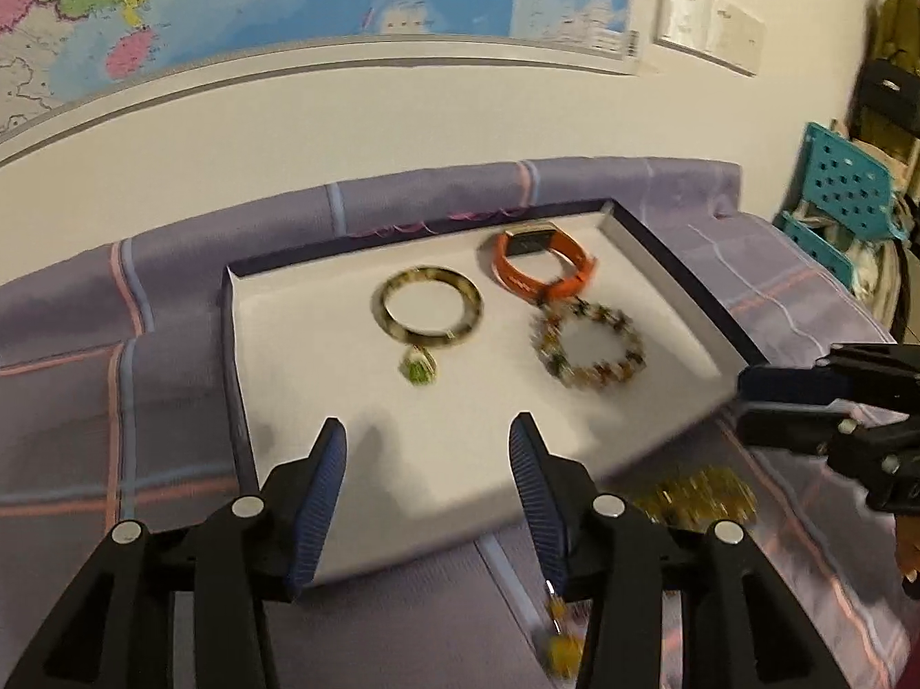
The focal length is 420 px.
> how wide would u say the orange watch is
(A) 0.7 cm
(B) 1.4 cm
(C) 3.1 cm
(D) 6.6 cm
(D)
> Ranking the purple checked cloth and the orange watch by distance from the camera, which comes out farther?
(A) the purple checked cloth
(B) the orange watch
(B)
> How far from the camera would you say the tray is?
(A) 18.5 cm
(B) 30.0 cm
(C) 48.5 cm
(A)
